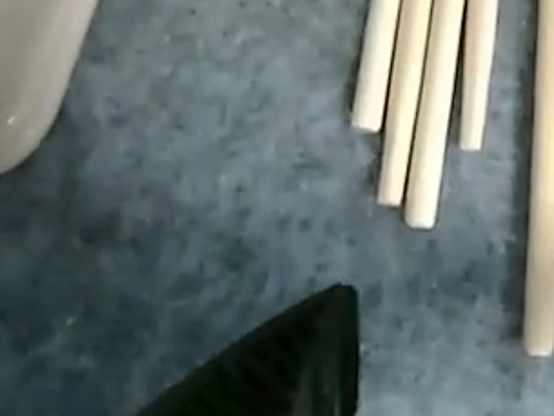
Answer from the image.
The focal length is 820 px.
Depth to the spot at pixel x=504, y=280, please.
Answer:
Approximately 14.6 cm.
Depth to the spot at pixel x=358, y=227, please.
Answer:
Approximately 14.8 cm.
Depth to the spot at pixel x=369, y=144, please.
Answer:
Approximately 15.0 cm.
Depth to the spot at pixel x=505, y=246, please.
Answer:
Approximately 14.6 cm.
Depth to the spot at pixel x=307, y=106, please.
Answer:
Approximately 15.2 cm.
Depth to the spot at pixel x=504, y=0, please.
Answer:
Approximately 15.2 cm.
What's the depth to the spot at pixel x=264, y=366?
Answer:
Around 10.9 cm.
